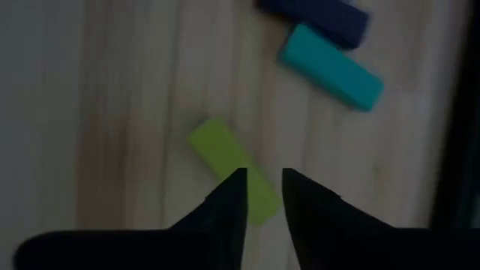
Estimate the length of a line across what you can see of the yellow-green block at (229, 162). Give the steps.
Real size ≈ 7.5 cm
Edges: (201, 125), (271, 216)
Size in the image = sqrt((271 - 201)^2 + (216 - 125)^2) = 115 px
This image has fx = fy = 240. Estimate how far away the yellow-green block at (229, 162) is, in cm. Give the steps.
Distance from the camera = focal length * real size / size in the image = 240 * 7.5 / 115 = 15.7 cm
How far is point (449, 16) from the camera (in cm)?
18.7
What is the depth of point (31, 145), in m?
0.133
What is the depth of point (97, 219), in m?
0.146
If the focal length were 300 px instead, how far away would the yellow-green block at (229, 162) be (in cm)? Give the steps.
Distance from the camera = focal length * real size / size in the image = 300 * 7.5 / 115 = 19.6 cm
